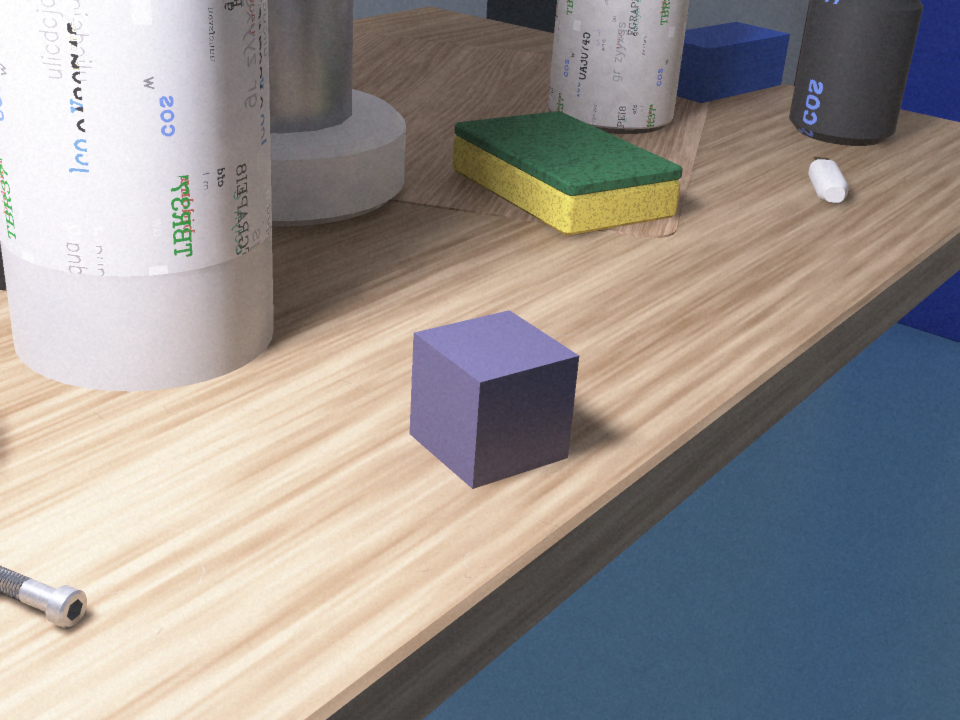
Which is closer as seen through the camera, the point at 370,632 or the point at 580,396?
the point at 370,632

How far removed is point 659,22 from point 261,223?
1.101 ft

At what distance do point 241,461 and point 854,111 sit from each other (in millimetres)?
460

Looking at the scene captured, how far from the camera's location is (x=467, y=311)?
0.45 meters

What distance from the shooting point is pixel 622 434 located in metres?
0.37

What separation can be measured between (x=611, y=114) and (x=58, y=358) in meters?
0.38

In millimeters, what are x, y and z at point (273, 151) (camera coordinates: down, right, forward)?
(-87, -86, 495)

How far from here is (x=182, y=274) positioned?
36.7 cm

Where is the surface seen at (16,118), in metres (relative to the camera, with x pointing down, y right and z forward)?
(-0.070, -0.135, 0.344)

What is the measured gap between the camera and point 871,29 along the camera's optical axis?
647 millimetres

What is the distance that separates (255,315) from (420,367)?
7.6 cm

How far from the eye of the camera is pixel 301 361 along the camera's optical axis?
404mm

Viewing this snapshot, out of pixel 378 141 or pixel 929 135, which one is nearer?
pixel 378 141

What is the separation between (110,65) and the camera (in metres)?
0.33

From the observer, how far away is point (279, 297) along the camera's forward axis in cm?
44.9

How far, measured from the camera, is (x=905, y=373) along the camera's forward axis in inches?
100.01

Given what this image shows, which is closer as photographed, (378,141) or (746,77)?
(378,141)
